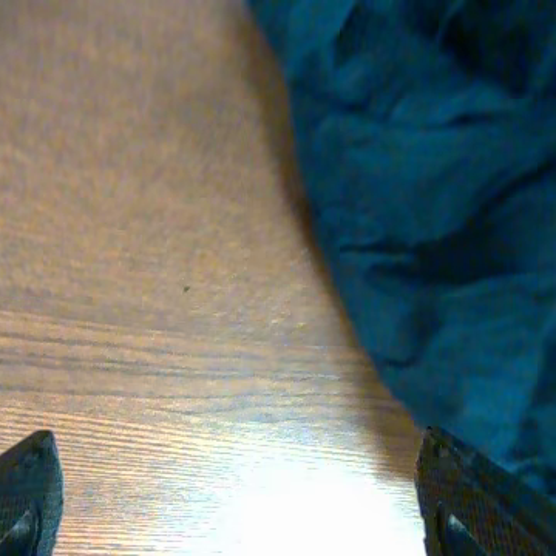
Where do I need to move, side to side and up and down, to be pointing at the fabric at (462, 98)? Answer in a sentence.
I'd say 0.092 metres to the right and 0.049 metres up.
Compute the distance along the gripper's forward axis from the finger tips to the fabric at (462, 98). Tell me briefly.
0.148 metres from the fingertips.
